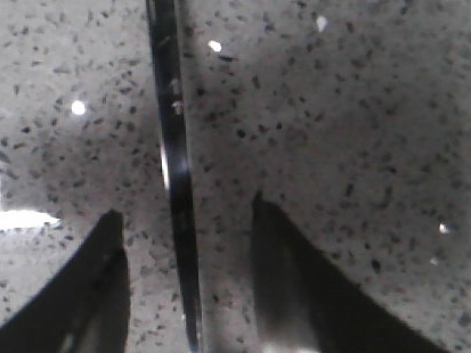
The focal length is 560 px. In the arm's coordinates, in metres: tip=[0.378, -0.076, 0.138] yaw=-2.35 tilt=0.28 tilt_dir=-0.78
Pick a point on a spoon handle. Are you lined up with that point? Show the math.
Spoon handle: pixel (168, 104)
Going straight down, the gripper lands at: (193, 213)
Error right in the image ~ -0.006 m
Error up in the image ~ 0.029 m
Image right, in the arm's axes = (cos(yaw), sin(yaw)) = (cos(-2.35), sin(-2.35)) = (-0.703, -0.711)
Image up, in the arm's axes = (-sin(yaw), cos(yaw)) = (0.711, -0.703)
Move = error right * image right + error up * image up = -0.006 * (-0.703, -0.711) + 0.029 * (0.711, -0.703) = (0.025, -0.016) m
New position = tip + move = (0.378, -0.076) + (0.025, -0.016) = (0.403, -0.092) m
Distance to move = sqrt(0.025**2 + (-0.016)**2) = 0.030 m
Lined up (within 0.02 m)? 0.030 >= 0.02, so no
